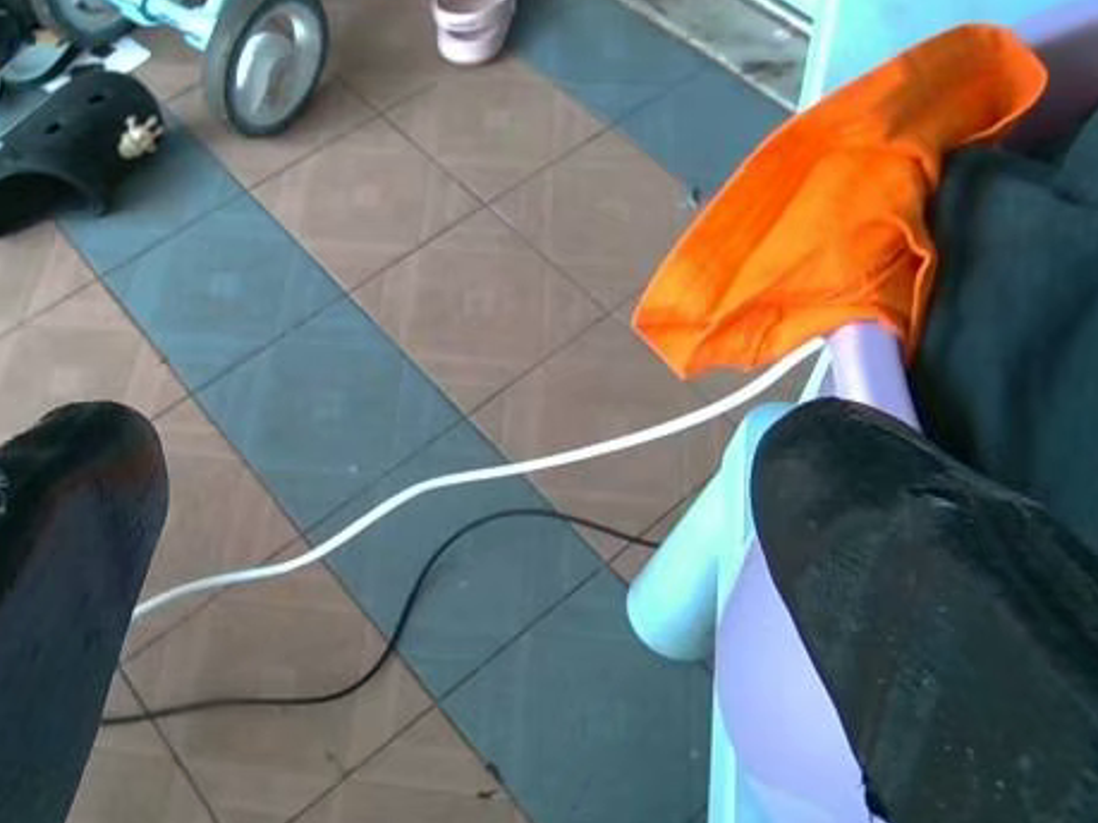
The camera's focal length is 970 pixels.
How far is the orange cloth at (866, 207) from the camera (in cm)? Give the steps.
Real span: about 12.3 cm
Edge pixels: (728, 369), (1015, 35)
Apparent span = sqrt((1015 - 728)^2 + (369 - 35)^2) = 440 px
Distance from the camera = focal length * real span / apparent span = 970 * 12.3 / 440 = 27.1 cm
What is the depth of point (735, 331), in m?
0.271
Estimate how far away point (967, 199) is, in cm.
26.2
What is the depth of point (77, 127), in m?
1.045
